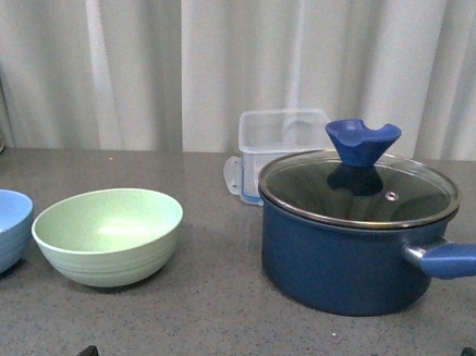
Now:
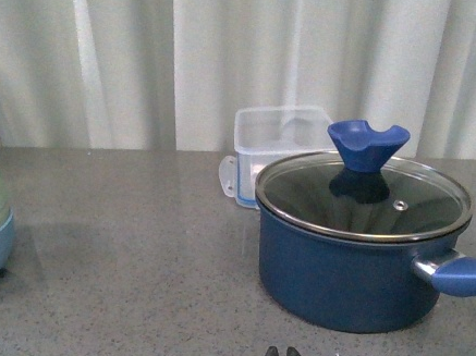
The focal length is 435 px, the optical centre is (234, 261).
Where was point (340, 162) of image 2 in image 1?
[338, 160]
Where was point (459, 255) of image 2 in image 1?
[446, 242]
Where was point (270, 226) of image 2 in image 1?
[271, 216]
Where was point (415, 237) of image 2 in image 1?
[405, 224]
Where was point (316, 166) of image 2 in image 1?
[315, 163]
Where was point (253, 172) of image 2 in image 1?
[256, 170]
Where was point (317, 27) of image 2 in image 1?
[318, 34]
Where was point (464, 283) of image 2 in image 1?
[449, 265]
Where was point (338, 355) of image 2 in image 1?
[334, 335]
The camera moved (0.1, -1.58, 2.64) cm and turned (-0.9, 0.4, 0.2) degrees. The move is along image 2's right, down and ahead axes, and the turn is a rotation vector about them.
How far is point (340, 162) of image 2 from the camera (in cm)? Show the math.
In image 1: (338, 160)
Lens distortion: small
Without the rotation = (338, 160) rotated by (0.9, -0.4, -0.2) degrees = (335, 153)
Disparity in y = 153 - 162 = -9 px, too small to triangulate
Depth ≈ 39.3 cm
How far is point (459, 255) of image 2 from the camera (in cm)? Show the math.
In image 1: (446, 242)
Lens distortion: small
Without the rotation = (446, 242) rotated by (0.9, -0.4, -0.2) degrees = (442, 234)
Disparity in y = 234 - 255 = -21 px
Pixels from centre = 234 - 261 = -27 px
Depth = (focal length · move down - pixels from centre · move ahead) / disparity = (435 · (-1.58) - (-27) · 2.64) / (-21) = (-687.3 - (-71.28)) / (-21) = -616.02 / (-21) = 29.3 cm
